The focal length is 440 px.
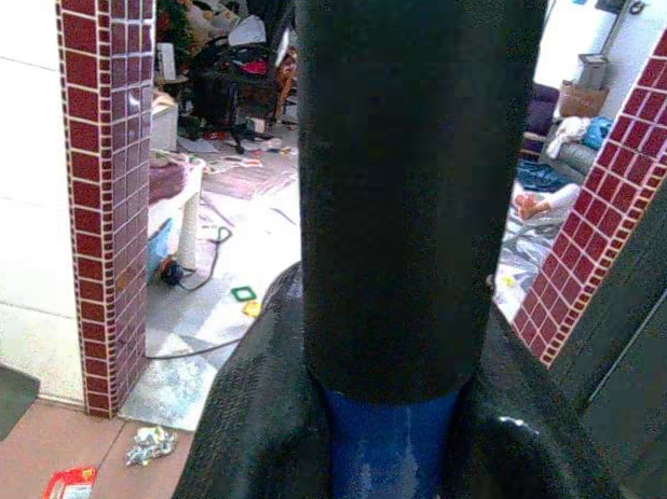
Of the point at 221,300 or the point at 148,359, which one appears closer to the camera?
the point at 148,359

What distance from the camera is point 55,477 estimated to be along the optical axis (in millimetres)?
867

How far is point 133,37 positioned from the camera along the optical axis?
696 millimetres

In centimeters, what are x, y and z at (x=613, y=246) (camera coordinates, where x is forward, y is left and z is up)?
(77.4, -49.8, 0.6)

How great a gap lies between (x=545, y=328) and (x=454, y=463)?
96.0 cm

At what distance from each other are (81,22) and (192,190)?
710mm

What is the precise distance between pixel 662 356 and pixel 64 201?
1110 millimetres

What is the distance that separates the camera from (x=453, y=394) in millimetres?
60

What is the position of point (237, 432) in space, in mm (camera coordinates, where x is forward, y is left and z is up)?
(55, 12, -23)

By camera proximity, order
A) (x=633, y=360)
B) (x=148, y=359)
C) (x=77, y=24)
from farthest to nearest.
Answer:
1. (x=148, y=359)
2. (x=633, y=360)
3. (x=77, y=24)

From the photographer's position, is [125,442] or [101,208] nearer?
[101,208]

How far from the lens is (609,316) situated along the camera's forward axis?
0.828 m

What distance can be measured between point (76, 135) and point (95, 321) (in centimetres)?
37.5

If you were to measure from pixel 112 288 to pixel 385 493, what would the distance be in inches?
34.75

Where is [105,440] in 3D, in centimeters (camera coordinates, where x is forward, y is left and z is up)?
(94.7, 49.3, -41.3)

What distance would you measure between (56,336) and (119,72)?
1.852ft

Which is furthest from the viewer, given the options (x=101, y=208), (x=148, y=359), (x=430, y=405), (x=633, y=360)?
(x=148, y=359)

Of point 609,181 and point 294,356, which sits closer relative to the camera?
point 294,356

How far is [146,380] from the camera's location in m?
1.097

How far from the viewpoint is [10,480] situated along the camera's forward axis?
2.797 ft

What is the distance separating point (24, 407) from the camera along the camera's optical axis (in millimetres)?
960

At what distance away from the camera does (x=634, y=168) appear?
29.82 inches

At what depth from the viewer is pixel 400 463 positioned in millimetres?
62
